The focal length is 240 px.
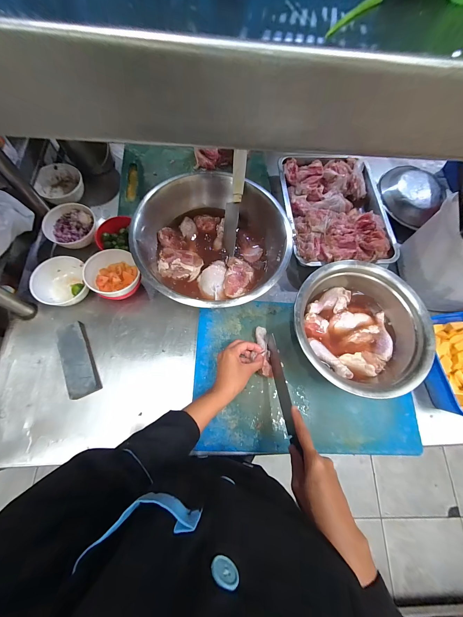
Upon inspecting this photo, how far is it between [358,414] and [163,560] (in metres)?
0.429

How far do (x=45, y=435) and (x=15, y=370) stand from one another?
14.4cm

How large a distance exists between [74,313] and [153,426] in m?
0.316

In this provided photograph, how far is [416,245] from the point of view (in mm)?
570

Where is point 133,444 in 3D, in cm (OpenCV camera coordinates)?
(-13.6, 18.9, 33.6)

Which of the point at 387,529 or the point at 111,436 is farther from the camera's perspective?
the point at 387,529

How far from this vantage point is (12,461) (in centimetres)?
42.7

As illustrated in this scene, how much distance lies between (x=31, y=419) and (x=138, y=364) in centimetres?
20.8

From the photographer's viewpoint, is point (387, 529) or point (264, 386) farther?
point (387, 529)

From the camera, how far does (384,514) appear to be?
1129 millimetres

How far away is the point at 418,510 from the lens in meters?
1.142

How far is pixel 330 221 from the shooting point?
22.74 inches

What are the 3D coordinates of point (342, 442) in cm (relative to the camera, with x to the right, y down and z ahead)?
(20.9, 25.2, 45.7)

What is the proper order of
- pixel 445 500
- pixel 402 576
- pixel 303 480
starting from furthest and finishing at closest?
pixel 445 500, pixel 402 576, pixel 303 480

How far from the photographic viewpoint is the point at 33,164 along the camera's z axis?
0.567m

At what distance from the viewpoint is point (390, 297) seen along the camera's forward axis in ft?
1.687

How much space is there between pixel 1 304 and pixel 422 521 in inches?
70.70

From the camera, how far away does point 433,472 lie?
1204 mm

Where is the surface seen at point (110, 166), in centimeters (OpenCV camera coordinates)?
(-33.4, -39.5, 67.6)

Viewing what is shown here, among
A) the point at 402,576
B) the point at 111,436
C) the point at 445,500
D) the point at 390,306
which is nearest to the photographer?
the point at 111,436

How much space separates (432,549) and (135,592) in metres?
1.652

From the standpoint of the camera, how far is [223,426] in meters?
0.451

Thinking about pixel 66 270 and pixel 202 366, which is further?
pixel 66 270
